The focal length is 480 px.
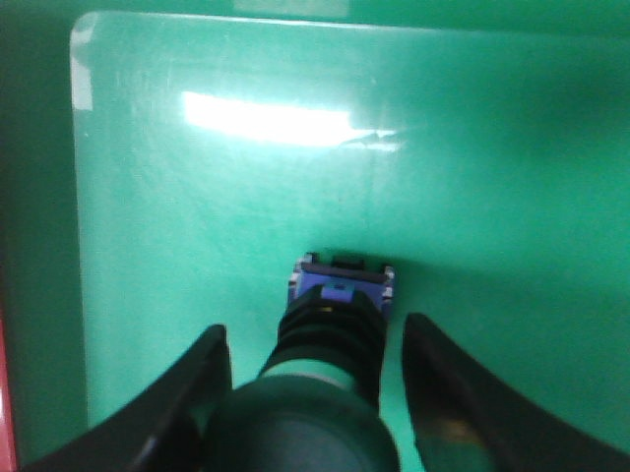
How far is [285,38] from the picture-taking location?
0.152m

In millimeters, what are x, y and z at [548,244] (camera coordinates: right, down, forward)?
(73, 6, 151)

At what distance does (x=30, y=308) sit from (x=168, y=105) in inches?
3.31

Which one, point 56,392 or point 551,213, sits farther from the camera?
point 56,392

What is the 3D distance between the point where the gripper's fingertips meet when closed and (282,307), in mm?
58

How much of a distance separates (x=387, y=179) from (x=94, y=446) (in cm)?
11.4

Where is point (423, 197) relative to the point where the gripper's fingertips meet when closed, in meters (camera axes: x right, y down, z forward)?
(0.033, -0.041, 0.039)

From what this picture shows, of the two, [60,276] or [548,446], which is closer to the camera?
[548,446]

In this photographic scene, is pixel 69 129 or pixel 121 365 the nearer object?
pixel 69 129

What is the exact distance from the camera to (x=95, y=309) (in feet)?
0.612

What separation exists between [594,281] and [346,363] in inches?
3.64

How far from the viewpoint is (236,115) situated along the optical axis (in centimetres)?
16.1

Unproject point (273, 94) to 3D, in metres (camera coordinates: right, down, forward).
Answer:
(-0.013, -0.042, 0.157)

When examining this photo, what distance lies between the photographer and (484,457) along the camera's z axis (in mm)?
62

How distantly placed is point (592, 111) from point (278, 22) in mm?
96

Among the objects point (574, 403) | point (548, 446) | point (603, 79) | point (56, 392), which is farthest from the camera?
point (56, 392)

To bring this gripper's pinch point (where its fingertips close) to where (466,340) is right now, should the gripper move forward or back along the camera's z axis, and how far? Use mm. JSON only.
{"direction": "forward", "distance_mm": 45}

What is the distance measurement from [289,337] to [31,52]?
12.2cm

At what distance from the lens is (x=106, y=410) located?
196mm

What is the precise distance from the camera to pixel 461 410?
0.078m

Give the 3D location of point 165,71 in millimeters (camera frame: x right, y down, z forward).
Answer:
(-49, -51, 162)

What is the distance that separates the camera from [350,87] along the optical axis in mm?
152

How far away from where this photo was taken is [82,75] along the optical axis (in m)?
0.166

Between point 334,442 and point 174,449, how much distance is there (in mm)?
29

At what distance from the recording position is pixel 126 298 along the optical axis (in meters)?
0.183

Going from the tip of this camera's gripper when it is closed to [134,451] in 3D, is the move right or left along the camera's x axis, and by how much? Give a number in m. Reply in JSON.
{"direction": "left", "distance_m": 0.027}

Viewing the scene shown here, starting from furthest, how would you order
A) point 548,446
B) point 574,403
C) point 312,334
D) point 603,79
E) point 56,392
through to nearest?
1. point 56,392
2. point 574,403
3. point 603,79
4. point 312,334
5. point 548,446
